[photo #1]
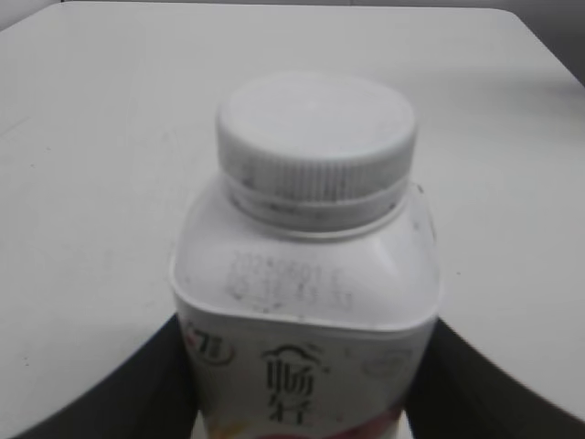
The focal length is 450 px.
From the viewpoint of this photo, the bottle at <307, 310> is 77 millimeters away.
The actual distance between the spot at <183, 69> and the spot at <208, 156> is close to 155 millimeters.
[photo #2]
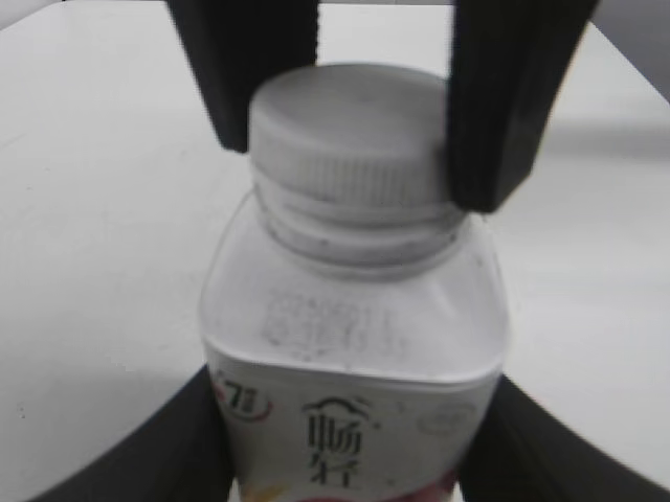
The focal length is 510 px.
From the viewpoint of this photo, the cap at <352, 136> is 73 millimeters away.
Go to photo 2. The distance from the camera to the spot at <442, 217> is 76 millimeters.
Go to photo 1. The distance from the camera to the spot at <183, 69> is 414 millimeters.
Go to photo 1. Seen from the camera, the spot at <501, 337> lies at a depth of 184 millimeters.
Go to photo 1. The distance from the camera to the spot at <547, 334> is 185 millimeters.
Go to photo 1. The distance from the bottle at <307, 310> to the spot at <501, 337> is 139 millimeters.
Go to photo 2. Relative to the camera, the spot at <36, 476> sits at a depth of 159 millimeters.
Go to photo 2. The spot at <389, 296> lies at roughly 78 millimeters from the camera.
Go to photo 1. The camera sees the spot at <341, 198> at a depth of 74 millimeters.
